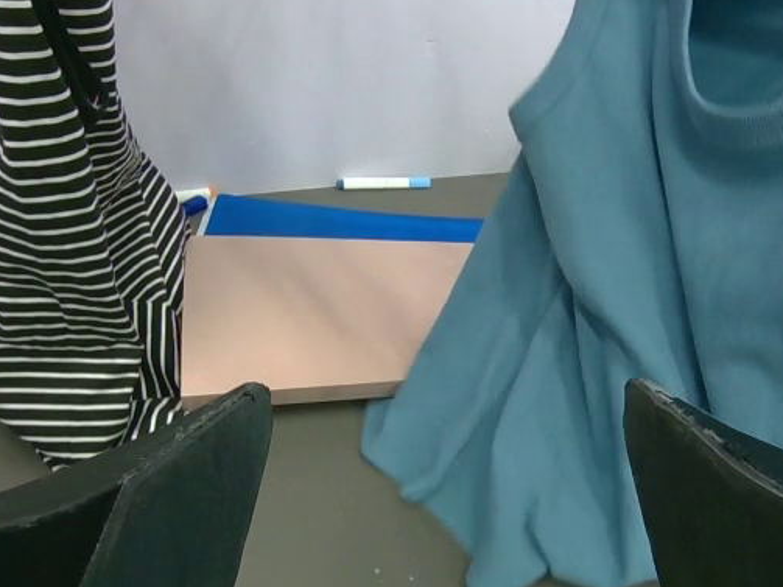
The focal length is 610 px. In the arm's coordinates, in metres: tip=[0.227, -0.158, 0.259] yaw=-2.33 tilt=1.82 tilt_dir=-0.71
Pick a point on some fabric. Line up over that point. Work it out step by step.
Fabric: pixel (707, 226)
Spot straight below the gripper: below the image
Error right in the image ≈ 0.132 m
Error up in the image ≈ 0.163 m
Image right, in the arm's axes = (cos(yaw), sin(yaw)) = (cos(-2.33), sin(-2.33)) = (-0.688, -0.725)
Image up, in the arm's axes = (-sin(yaw), cos(yaw)) = (0.725, -0.688)
Move = error right · image right + error up · image up = 0.132 · (-0.688, -0.725) + 0.163 · (0.725, -0.688) = (0.027, -0.208) m
Target = tip + move = (0.227, -0.158) + (0.027, -0.208) = (0.254, -0.366) m
Length of the move = √(0.027² + (-0.208)²) = 0.210 m
Lined up already (within 0.02 m)? 0.210 ≥ 0.02, so no
